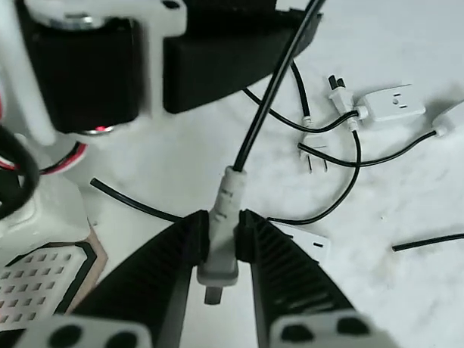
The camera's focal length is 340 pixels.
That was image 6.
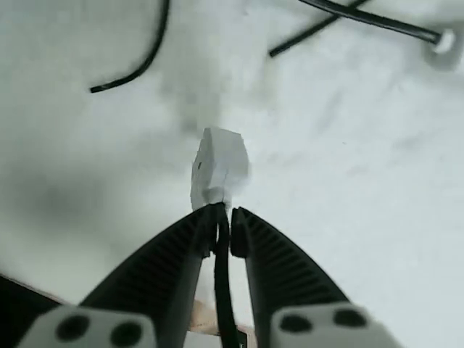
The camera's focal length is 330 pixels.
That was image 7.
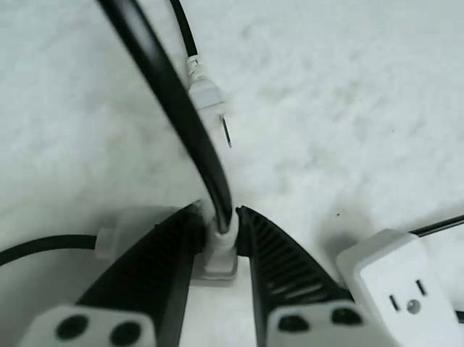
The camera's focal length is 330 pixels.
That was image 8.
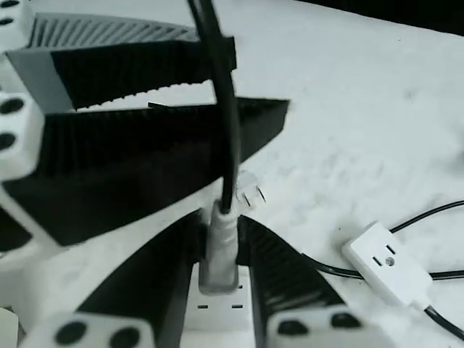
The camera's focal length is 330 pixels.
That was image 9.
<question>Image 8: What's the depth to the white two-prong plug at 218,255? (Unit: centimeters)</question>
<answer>12.5 cm.</answer>
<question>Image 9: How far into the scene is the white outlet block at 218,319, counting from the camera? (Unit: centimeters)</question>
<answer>The camera is 21.5 cm from the white outlet block at 218,319.</answer>
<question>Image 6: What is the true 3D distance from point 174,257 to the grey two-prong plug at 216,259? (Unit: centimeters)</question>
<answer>Roughly 3.2 cm in a straight line.</answer>
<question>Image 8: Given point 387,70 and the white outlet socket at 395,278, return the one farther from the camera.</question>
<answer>It's point 387,70.</answer>
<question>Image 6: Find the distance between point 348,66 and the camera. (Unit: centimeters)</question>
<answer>32.4 cm, roughly.</answer>
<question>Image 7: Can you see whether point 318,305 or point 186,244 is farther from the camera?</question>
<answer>Point 186,244, by depth.</answer>
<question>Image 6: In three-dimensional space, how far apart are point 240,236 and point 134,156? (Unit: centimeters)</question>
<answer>Approximately 18.1 cm.</answer>
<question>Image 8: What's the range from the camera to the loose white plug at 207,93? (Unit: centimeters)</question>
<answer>Depth: 15.0 cm.</answer>
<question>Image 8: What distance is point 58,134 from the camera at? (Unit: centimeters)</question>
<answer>Approximately 14.6 cm.</answer>
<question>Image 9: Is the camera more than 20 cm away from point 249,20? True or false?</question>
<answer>true</answer>
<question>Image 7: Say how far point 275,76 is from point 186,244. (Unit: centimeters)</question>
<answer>They're about 11.9 cm apart.</answer>
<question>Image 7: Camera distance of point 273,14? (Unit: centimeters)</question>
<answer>17.7 cm from the camera.</answer>
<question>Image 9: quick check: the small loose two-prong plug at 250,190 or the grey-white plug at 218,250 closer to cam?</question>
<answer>Going with the grey-white plug.</answer>
